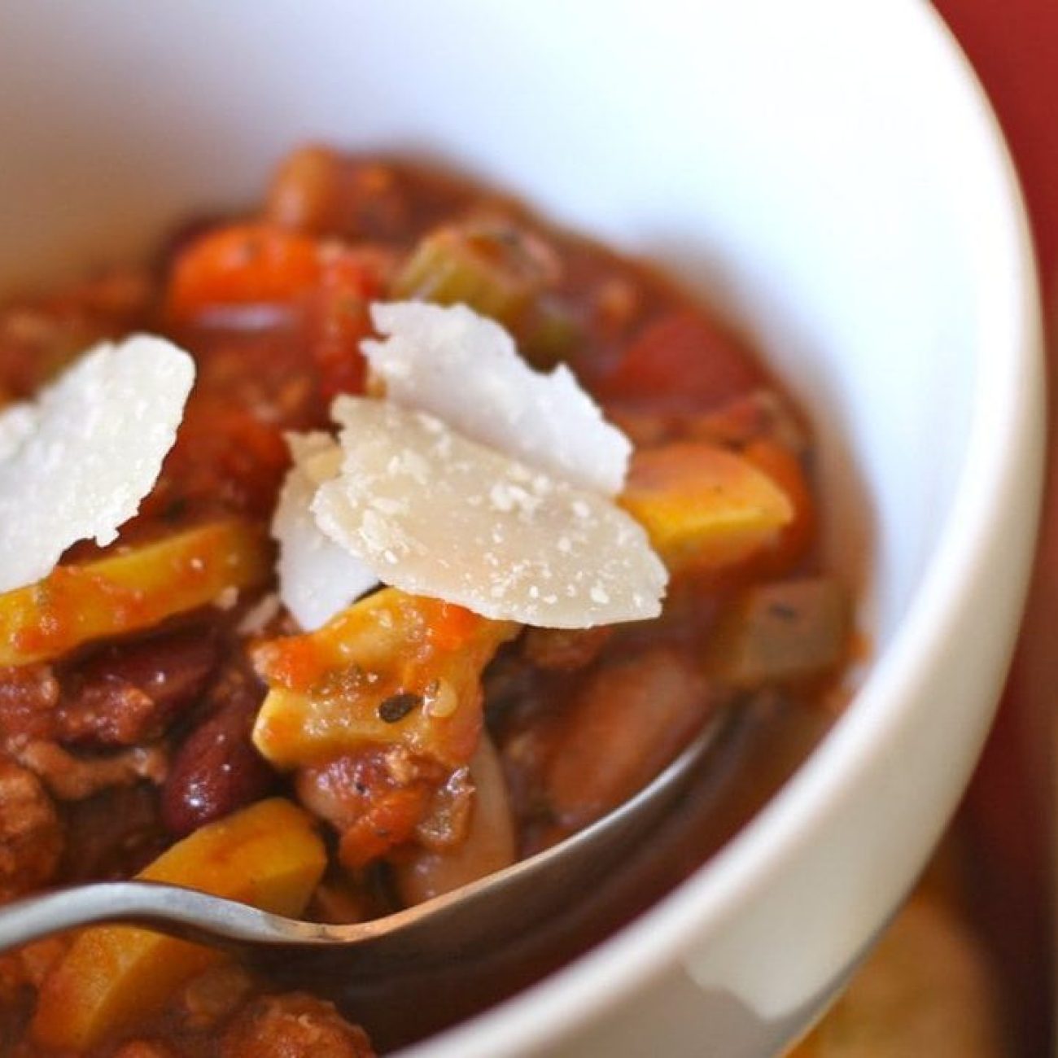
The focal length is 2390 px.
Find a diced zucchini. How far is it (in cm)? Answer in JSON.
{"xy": [164, 963], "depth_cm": 19.0}
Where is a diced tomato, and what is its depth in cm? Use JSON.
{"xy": [681, 367], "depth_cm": 23.9}
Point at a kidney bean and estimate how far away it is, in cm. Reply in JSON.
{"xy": [217, 764], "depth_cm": 20.0}
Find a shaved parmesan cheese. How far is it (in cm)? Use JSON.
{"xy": [480, 524], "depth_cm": 19.9}
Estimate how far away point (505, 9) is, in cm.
23.6
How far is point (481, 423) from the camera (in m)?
0.22
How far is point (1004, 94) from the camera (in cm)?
23.4
